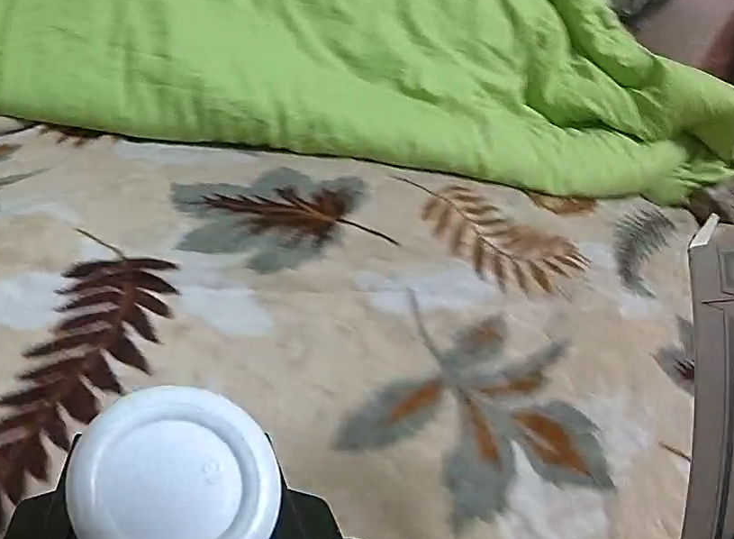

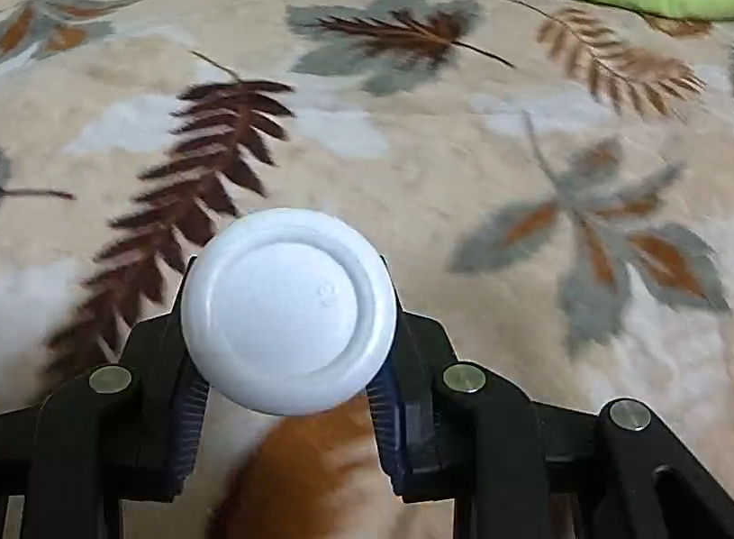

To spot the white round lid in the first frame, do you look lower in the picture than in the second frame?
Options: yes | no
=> yes
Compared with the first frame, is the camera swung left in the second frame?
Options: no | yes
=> yes
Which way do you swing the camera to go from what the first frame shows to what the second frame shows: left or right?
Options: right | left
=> left
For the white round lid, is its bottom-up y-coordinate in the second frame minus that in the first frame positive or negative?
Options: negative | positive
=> positive
